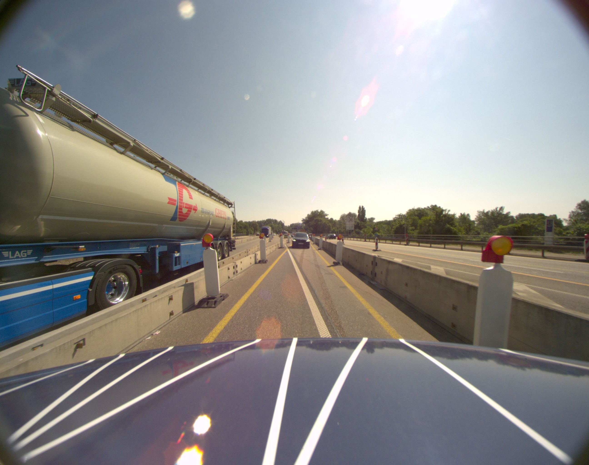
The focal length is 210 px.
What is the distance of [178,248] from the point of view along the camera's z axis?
6636 millimetres

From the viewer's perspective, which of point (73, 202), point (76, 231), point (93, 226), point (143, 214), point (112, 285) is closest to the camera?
point (73, 202)

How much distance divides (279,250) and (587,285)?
16.8 meters

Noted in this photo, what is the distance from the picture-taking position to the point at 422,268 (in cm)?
1048

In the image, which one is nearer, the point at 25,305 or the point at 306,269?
the point at 25,305

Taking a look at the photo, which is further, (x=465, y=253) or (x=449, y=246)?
(x=449, y=246)

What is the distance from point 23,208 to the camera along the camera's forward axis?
112 inches

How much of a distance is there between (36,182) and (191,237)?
17.8ft

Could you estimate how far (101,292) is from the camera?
378 cm

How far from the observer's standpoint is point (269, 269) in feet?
31.0

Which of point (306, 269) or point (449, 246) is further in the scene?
point (449, 246)

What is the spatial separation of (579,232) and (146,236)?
27052 mm

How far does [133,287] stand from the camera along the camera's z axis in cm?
461

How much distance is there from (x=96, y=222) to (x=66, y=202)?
70 centimetres

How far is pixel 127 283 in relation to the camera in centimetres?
441

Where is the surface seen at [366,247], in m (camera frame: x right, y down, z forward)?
(8.11, 1.46, 23.70)

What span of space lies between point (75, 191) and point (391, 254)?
702 inches

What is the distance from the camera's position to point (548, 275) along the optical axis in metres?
8.57

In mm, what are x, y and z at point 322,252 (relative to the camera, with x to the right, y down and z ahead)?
(2391, 1546, 18222)

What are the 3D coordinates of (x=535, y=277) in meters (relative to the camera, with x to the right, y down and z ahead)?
(9.48, 1.69, 8.16)

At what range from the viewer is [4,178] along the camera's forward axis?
271 cm

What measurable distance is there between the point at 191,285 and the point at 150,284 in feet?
4.84

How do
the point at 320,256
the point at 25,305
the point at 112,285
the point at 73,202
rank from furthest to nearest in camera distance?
the point at 320,256 → the point at 112,285 → the point at 73,202 → the point at 25,305
